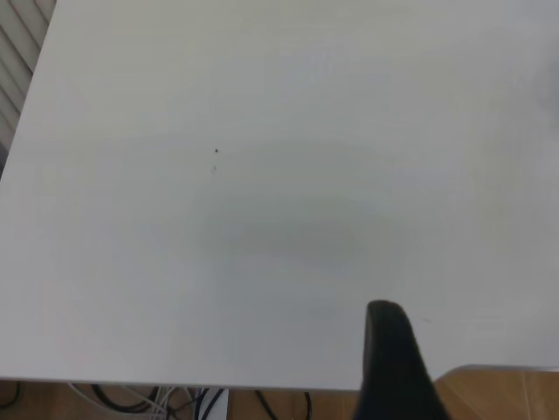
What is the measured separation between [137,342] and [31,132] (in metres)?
0.264

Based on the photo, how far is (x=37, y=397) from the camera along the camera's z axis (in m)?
1.200

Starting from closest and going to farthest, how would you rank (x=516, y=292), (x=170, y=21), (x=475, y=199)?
(x=516, y=292) < (x=475, y=199) < (x=170, y=21)

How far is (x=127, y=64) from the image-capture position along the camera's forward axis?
0.610 m

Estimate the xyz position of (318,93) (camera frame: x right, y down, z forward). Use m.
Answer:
(0.036, -0.134, 0.584)

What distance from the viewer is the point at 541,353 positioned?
1.507 ft

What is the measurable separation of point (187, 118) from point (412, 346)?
508 millimetres

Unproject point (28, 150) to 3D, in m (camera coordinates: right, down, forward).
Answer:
(-0.269, -0.069, 0.565)

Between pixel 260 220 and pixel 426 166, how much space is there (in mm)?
176

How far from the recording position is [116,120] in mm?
578

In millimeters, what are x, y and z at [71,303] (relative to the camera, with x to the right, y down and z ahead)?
(-195, 79, 492)

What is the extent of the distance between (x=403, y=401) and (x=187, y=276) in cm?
43.0

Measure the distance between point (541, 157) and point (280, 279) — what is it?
28.9 centimetres

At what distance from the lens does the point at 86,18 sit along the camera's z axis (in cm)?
64.2

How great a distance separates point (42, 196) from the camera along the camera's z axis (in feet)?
1.775

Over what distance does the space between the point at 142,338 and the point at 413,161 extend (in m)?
0.311

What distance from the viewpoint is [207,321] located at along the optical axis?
1.576ft

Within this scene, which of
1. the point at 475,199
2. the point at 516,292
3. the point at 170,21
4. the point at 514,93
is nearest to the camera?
the point at 516,292

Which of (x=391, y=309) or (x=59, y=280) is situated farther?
(x=59, y=280)

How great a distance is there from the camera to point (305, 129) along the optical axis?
0.565 metres

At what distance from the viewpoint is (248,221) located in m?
0.521

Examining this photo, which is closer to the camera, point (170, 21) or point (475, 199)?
point (475, 199)
